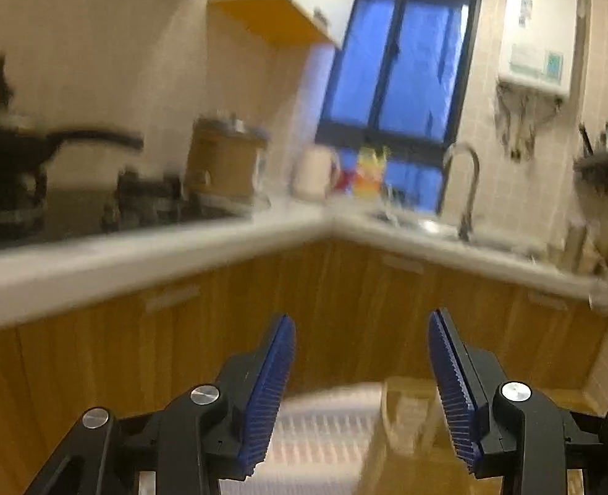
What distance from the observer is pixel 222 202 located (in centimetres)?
111.5

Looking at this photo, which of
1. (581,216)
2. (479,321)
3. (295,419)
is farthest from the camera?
(581,216)

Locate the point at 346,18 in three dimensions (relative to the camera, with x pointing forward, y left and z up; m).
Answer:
(1.454, -0.158, 1.007)

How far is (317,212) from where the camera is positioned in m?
1.301

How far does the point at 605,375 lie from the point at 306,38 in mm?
1718

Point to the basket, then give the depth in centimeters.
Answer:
[414, 474], 19.0 centimeters

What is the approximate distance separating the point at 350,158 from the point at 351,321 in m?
0.904

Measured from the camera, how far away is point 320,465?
1.107 ft

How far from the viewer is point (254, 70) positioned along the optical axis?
1572 mm

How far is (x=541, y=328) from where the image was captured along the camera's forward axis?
105.3 centimetres

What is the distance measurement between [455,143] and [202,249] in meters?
1.380

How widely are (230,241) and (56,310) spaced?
39.0 cm

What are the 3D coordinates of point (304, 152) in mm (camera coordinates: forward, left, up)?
(1656, 4, 419)

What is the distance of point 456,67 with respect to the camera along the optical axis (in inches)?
63.24

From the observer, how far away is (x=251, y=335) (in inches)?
38.16

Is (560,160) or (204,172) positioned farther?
(560,160)

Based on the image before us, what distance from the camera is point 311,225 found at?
3.676ft

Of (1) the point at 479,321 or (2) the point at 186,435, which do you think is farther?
(1) the point at 479,321
